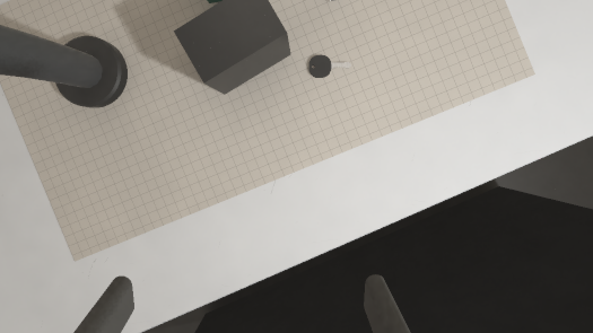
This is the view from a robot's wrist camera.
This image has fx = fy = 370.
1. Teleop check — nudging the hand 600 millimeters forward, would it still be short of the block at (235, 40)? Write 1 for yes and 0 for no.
0
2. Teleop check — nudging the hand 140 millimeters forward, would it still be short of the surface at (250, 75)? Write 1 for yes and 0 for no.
1
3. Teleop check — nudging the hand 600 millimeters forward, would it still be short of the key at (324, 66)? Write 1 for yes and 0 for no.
0
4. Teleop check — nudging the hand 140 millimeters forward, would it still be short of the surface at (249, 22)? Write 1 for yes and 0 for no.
1
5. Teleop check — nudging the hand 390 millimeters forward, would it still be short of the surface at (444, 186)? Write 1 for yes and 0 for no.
0
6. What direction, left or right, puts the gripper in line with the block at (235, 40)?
left
